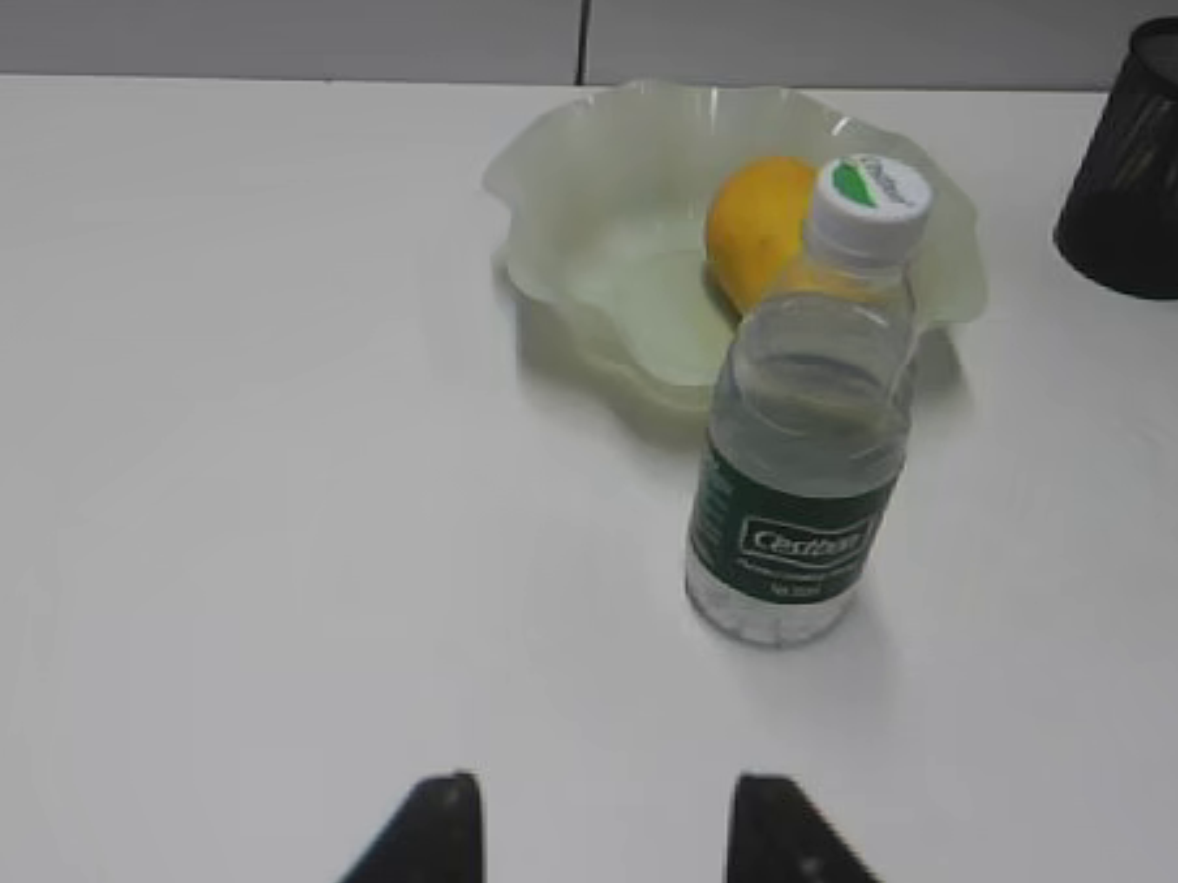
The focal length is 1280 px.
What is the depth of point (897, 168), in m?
0.343
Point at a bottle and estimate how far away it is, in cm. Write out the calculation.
Pixel: (809, 431)
Opposite edges: (719, 381), (909, 416)
Size in the image = √((909 − 719)² + (416 − 381)²) = 193 px
Actual size ≈ 5.7 cm
Depth = focal length × actual size ÷ size in the image = 1280 × 5.7 ÷ 193 = 37.8 cm
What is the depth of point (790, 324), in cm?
36.4
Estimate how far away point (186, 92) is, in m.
0.663
